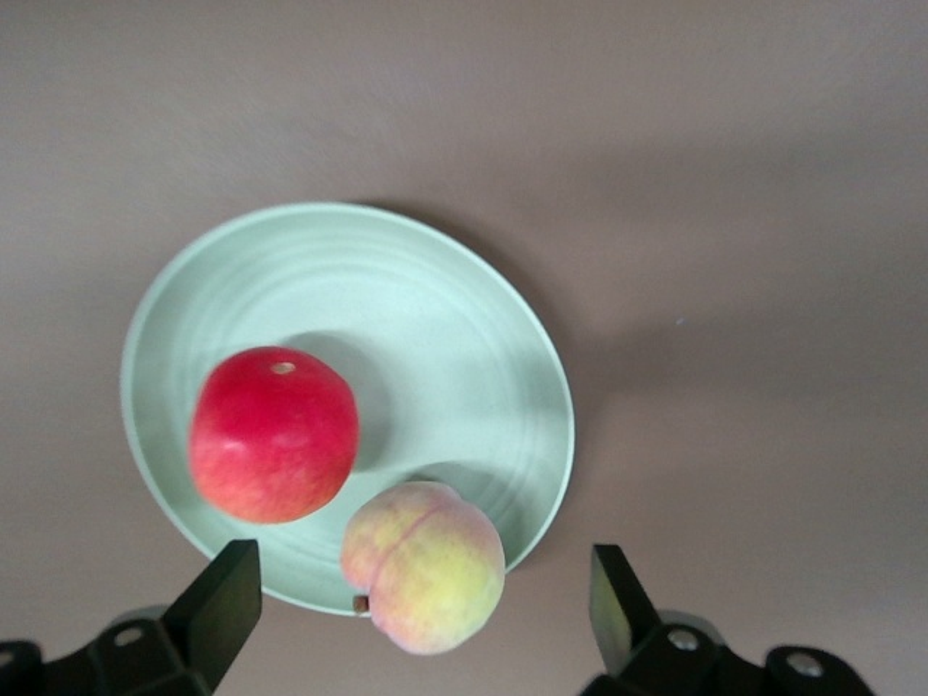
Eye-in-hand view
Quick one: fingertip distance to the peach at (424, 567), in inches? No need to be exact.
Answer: 3 in
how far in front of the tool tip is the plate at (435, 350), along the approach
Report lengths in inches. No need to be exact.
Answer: 5 in
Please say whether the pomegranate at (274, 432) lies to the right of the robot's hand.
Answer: no
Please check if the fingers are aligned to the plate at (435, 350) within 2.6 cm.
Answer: no
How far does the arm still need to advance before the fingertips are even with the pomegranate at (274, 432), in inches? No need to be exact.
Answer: 3 in
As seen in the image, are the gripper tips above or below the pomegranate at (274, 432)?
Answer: below
